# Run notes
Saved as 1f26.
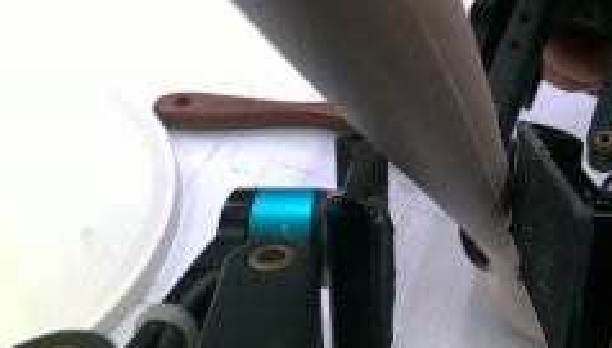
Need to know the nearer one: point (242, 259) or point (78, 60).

point (242, 259)

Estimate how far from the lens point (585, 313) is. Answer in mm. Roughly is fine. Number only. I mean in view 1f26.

75

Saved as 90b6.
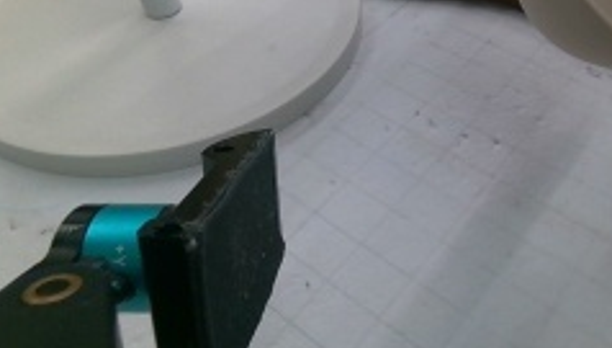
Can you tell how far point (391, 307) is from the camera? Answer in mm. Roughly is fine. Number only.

197

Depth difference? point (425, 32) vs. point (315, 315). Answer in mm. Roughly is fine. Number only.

94

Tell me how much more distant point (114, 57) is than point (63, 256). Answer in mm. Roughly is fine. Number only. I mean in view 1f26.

103

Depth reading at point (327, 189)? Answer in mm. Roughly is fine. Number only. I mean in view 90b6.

233

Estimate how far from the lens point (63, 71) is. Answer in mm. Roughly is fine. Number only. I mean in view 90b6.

283

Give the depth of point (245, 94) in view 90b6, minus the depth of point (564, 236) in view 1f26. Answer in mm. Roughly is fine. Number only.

180

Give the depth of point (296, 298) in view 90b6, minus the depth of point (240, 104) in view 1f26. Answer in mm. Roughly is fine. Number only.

-132

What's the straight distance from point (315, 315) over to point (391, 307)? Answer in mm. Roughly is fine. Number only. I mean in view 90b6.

27

